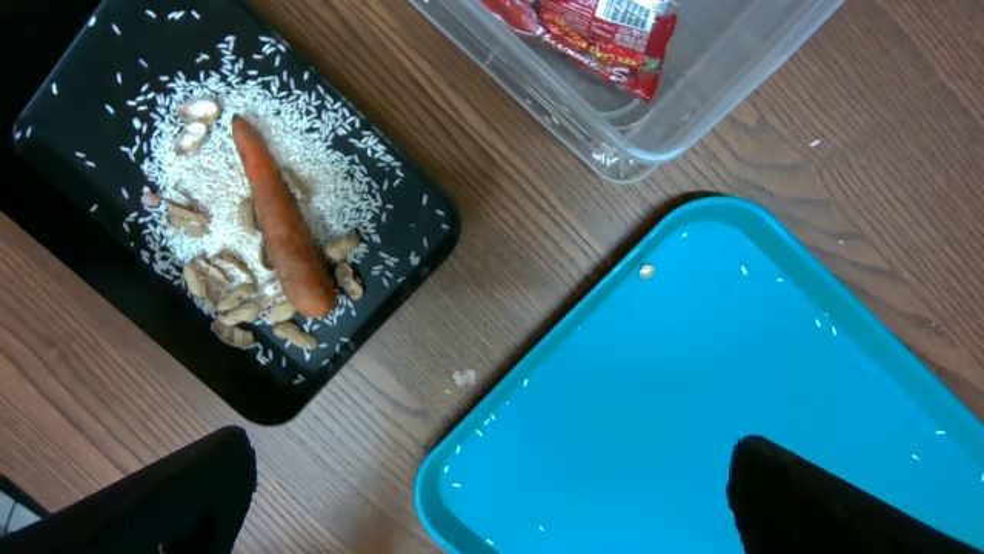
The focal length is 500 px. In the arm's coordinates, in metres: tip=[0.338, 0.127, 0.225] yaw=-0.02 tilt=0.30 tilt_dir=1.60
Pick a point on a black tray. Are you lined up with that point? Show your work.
Black tray: at (49, 194)
Going straight down, the gripper lands at: (498, 275)
Gap right in the image ≈ -0.292 m
Gap up in the image ≈ 0.050 m
Image right, in the arm's axes = (cos(yaw), sin(yaw)) = (cos(-0.02), sin(-0.02)) = (1.000, -0.020)
Image up, in the arm's axes = (-sin(yaw), cos(yaw)) = (0.020, 1.000)
Move = gap right × image right + gap up × image up = -0.292 × (1.000, -0.020) + 0.050 × (0.020, 1.000) = (-0.291, 0.056) m
New position = tip + move = (0.338, 0.127) + (-0.291, 0.056) = (0.047, 0.183) m
Length of the move = √((-0.291)² + 0.056²) = 0.296 m
Lined up (within 0.02 m)? 0.296 ≥ 0.02, so no
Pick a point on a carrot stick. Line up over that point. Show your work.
Carrot stick: at (299, 262)
Going straight down, the gripper lands at: (498, 275)
Gap right in the image ≈ -0.120 m
Gap up in the image ≈ 0.011 m
Image right, in the arm's axes = (cos(yaw), sin(yaw)) = (cos(-0.02), sin(-0.02)) = (1.000, -0.020)
Image up, in the arm's axes = (-sin(yaw), cos(yaw)) = (0.020, 1.000)
Move = gap right × image right + gap up × image up = -0.120 × (1.000, -0.020) + 0.011 × (0.020, 1.000) = (-0.120, 0.013) m
New position = tip + move = (0.338, 0.127) + (-0.120, 0.013) = (0.218, 0.140) m
Length of the move = √((-0.120)² + 0.013²) = 0.121 m
Lined up before the move (within 0.02 m)? 0.121 ≥ 0.02, so no
